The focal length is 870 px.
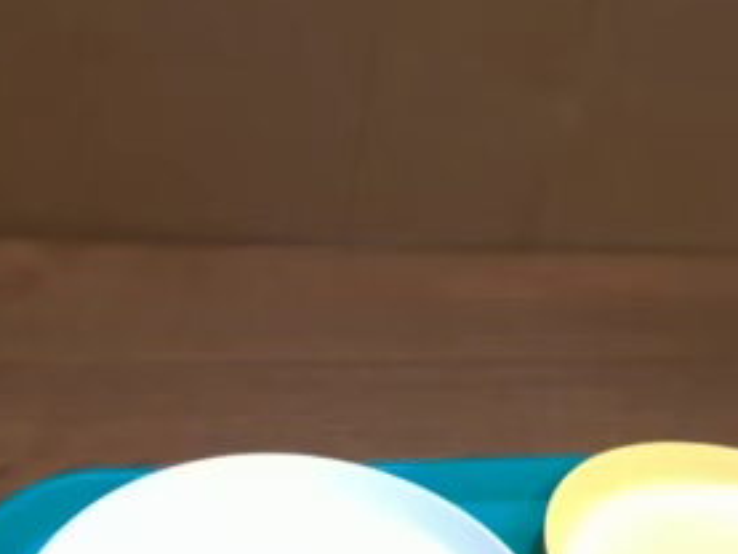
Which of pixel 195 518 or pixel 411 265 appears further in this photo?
pixel 411 265

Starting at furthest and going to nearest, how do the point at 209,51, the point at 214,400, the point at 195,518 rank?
the point at 209,51 > the point at 214,400 > the point at 195,518

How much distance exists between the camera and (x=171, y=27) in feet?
1.814

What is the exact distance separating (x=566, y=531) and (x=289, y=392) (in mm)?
165

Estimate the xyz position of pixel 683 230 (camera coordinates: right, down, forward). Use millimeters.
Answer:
(248, -36, 706)

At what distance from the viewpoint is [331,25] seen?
0.573 m

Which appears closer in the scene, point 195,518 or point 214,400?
point 195,518

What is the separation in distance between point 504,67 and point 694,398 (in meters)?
0.256

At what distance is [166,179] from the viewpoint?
0.597m

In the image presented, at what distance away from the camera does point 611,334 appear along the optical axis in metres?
0.567

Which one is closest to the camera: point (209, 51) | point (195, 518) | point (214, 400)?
point (195, 518)

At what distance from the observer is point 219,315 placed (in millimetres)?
524

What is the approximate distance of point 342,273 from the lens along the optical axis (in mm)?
603

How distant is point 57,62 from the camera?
0.547 m

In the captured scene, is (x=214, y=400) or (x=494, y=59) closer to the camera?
(x=214, y=400)

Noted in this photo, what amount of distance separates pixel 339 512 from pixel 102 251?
0.316 m

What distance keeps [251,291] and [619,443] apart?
0.245m

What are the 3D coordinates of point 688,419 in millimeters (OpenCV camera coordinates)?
(176, 79, 485)

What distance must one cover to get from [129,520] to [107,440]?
0.086 metres

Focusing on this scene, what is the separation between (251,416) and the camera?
0.432m

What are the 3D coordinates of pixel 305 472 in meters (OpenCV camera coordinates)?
(-0.027, 0.082, 0.355)

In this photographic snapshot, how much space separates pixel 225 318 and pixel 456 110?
0.225 meters

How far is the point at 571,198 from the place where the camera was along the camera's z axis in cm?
67.0
